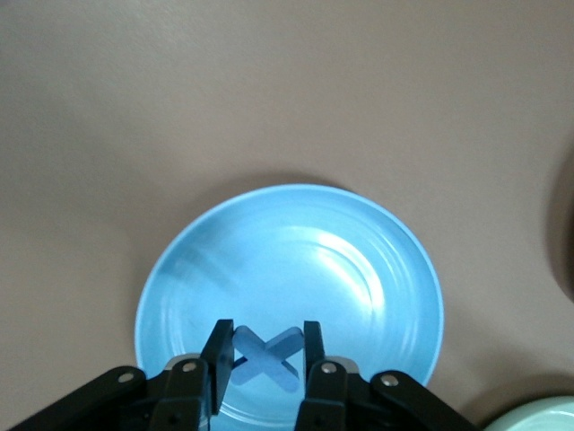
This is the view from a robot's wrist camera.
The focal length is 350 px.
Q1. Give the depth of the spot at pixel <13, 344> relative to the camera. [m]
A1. 0.22 metres.

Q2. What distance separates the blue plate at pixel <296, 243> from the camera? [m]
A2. 0.23 metres.

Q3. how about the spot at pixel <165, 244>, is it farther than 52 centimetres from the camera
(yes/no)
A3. No.

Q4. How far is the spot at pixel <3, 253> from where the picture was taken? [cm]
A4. 21 centimetres.

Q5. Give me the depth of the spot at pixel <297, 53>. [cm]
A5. 21 centimetres.

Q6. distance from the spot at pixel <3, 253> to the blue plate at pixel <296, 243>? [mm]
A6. 181 millimetres.

